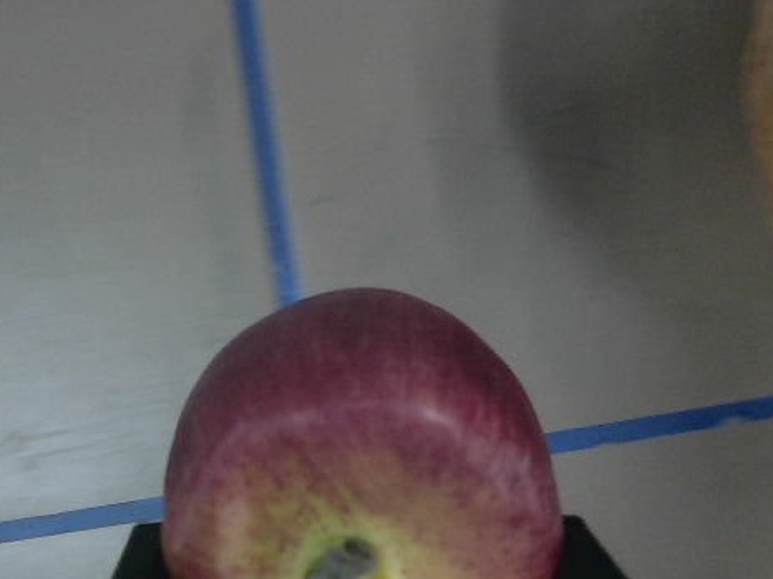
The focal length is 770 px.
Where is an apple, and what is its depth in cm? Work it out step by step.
Pixel: (365, 518)
Opposite edges: (166, 480), (553, 480)
Span in the image = 553 - 166 = 387 px
Actual span ≈ 6.2 cm
Distance from the camera = focal length × actual span / span in the image = 770 × 6.2 / 387 = 12.3 cm
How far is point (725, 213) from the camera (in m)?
0.302
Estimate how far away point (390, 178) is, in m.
0.302
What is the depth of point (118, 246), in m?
0.310
